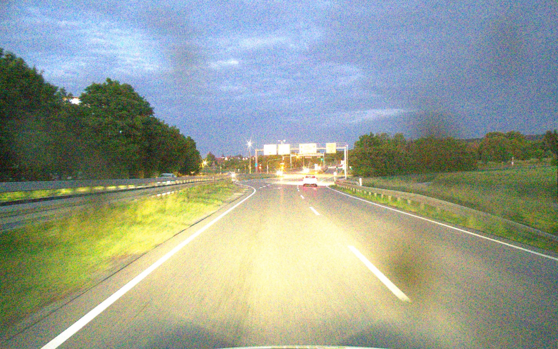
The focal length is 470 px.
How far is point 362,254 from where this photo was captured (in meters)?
8.79

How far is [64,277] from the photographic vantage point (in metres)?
6.59

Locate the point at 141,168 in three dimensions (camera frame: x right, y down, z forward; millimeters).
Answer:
(-19956, -465, 65834)

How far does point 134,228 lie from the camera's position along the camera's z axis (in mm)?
11347

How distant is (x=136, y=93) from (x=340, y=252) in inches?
2167

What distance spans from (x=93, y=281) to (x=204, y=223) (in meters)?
7.66

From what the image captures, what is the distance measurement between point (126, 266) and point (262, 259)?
2.31 metres

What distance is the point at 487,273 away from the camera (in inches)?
281

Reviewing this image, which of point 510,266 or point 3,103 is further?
point 3,103

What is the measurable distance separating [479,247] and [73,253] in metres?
7.76

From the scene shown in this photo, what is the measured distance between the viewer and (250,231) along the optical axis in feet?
40.1

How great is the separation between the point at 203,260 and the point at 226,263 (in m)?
0.49

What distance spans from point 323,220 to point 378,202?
1046 centimetres

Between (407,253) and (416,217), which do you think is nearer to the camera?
(407,253)

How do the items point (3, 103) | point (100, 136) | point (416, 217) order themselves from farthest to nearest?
point (100, 136) → point (3, 103) → point (416, 217)

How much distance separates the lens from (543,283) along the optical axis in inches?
254

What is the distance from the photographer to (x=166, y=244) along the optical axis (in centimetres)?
1012

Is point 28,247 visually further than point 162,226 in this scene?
No

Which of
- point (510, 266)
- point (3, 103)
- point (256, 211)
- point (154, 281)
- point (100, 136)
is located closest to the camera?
point (154, 281)

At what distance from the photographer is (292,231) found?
1217cm

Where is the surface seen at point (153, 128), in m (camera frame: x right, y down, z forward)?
(-17.92, -5.64, 64.43)

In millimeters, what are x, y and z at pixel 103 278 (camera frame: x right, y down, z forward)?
(-2663, 1512, 6960)

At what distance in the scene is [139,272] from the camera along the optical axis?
7.24 meters
